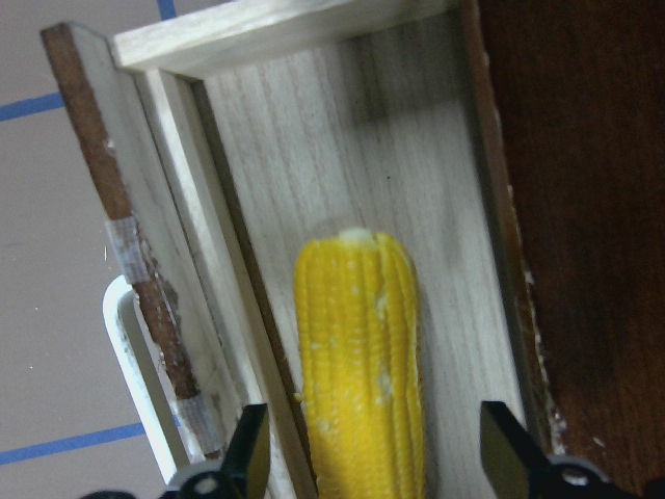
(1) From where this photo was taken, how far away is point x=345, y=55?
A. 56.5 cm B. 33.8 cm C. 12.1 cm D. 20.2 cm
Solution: D
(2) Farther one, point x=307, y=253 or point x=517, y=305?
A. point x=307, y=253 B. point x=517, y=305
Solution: A
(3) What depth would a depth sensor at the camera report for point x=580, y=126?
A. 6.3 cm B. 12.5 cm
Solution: B
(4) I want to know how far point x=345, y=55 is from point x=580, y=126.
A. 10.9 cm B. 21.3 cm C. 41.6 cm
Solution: A
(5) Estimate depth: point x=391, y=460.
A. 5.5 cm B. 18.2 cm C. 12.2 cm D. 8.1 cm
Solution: B
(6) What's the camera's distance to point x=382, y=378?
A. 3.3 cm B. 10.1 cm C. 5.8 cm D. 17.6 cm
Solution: D
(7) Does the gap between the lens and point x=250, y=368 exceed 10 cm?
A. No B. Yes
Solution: B
